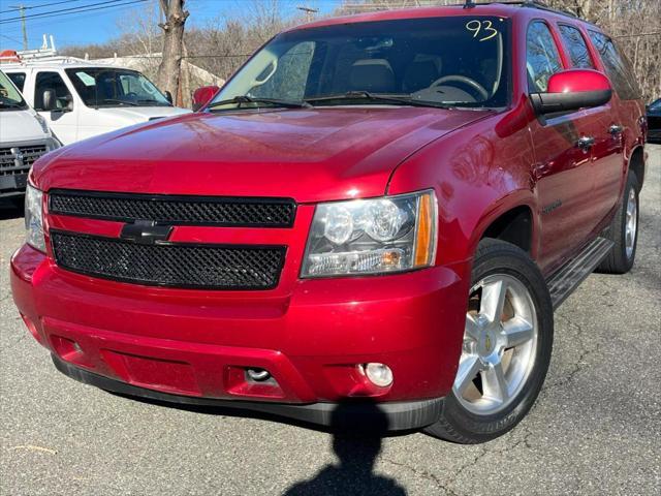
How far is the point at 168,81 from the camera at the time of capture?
690 inches

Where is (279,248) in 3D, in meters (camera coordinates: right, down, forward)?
(-0.18, 0.00, 2.37)

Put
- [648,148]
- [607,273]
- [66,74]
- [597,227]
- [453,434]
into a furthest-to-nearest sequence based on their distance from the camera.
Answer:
[648,148] → [66,74] → [607,273] → [597,227] → [453,434]

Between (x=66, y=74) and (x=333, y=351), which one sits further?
(x=66, y=74)

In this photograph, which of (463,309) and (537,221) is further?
(537,221)

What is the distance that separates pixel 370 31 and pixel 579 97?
1.32 m

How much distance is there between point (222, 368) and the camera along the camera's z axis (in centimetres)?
243

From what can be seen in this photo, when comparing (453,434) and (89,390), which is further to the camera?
(89,390)

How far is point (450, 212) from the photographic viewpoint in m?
2.46

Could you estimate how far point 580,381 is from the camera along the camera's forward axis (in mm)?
3539

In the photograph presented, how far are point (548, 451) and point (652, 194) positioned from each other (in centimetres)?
778

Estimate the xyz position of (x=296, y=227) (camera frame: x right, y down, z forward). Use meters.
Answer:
(-0.11, -0.07, 2.35)

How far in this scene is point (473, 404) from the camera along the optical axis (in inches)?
113

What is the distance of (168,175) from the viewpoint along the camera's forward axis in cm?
253

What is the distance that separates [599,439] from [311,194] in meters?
1.70

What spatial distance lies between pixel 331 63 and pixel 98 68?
309 inches

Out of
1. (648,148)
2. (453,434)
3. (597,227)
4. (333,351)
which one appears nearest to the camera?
(333,351)

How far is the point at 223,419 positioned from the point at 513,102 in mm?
2031

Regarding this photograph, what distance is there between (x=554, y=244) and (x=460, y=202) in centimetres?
135

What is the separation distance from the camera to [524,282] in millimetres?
2992

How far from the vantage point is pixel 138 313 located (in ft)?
8.17

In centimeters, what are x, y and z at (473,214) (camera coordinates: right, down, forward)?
(54, -13, 258)

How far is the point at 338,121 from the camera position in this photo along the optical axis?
10.1ft
